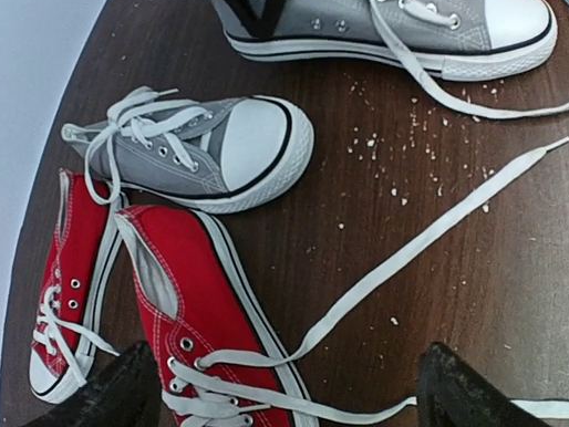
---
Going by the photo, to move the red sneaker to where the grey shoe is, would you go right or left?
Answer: Right.
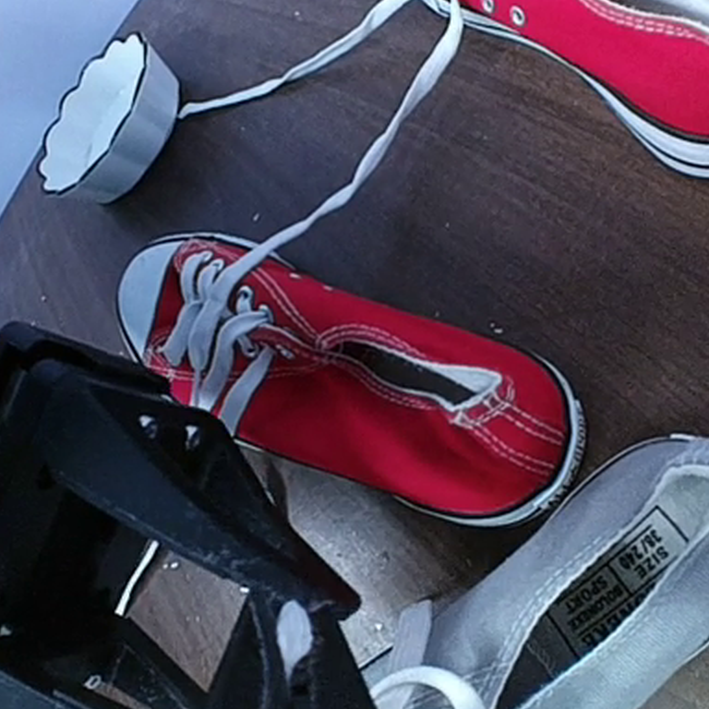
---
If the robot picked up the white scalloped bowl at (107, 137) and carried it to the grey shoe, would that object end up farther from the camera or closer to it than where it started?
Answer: Closer.
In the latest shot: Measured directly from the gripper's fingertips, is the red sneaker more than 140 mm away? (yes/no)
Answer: No.
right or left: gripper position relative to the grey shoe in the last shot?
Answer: Left.
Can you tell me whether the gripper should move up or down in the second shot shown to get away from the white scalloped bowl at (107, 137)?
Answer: Down.
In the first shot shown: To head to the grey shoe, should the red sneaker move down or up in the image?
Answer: Up.
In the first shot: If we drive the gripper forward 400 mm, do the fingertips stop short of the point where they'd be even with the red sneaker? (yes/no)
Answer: No.
